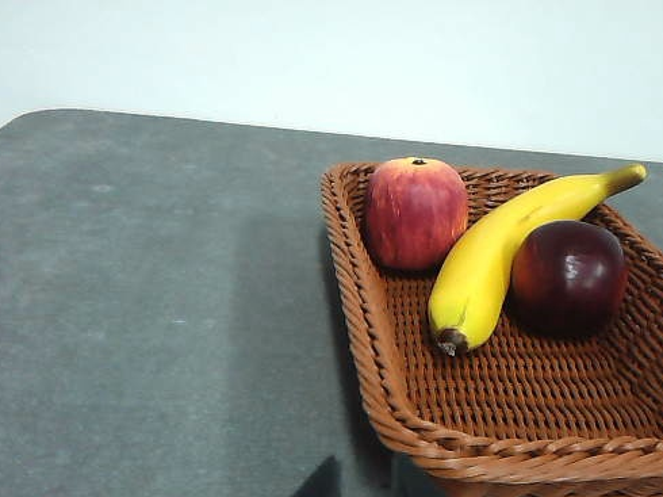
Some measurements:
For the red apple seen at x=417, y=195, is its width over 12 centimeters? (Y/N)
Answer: N
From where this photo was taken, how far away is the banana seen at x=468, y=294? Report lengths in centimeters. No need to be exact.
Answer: 33 centimeters
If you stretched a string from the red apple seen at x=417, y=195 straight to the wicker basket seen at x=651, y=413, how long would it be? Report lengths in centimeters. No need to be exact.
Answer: 18 centimeters
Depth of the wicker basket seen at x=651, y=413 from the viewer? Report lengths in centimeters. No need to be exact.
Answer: 32 centimeters
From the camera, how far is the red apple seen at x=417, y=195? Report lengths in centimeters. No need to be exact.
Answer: 38 centimeters
